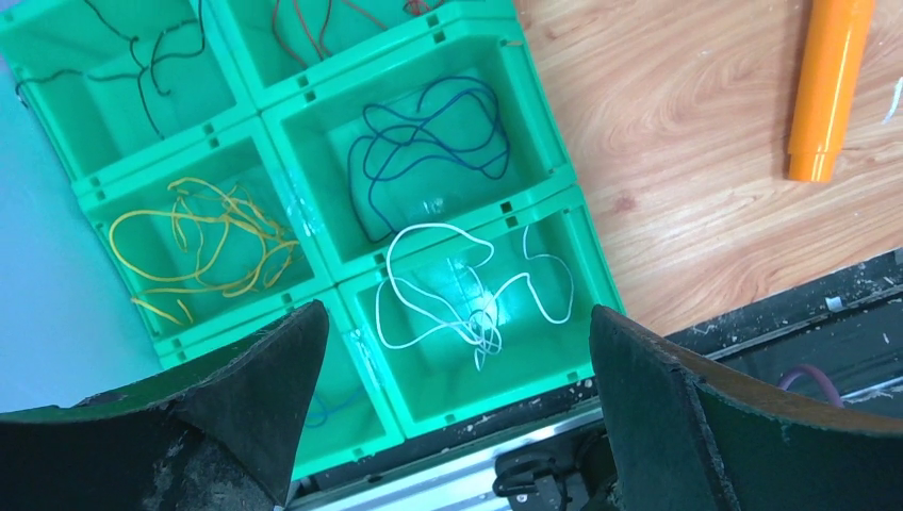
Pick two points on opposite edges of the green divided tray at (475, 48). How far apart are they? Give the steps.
Real size ≈ 18.1 cm
Opposite edges: (296, 192), (542, 93)
Size in pixels = √((542 - 296)² + (192 - 93)²) = 265 px
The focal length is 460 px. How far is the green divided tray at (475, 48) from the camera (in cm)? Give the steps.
Depth = focal length · real size / size in pixels = 460 · 18.1 / 265 = 31.4 cm
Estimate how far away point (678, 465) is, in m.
0.088
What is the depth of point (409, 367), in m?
0.351
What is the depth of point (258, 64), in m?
0.293
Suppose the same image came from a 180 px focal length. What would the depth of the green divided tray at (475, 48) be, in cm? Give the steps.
Depth = focal length · real size / size in pixels = 180 · 18.1 / 265 = 12.3 cm
